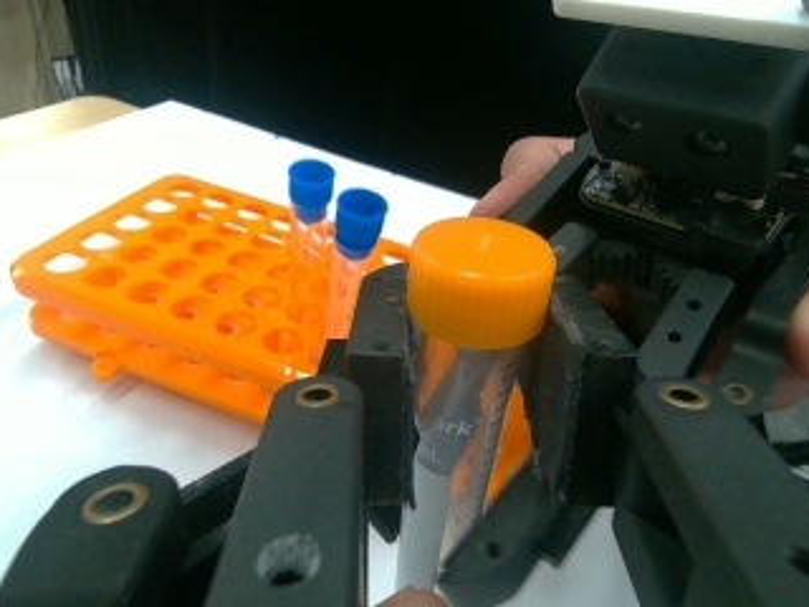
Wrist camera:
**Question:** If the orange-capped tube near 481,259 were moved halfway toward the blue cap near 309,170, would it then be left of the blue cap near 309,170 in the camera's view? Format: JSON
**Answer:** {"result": "no"}

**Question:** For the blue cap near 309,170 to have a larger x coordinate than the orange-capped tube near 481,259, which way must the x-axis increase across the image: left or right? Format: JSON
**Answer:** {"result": "left"}

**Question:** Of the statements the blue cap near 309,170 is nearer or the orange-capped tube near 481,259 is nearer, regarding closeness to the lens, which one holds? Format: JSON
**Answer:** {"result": "the orange-capped tube is nearer"}

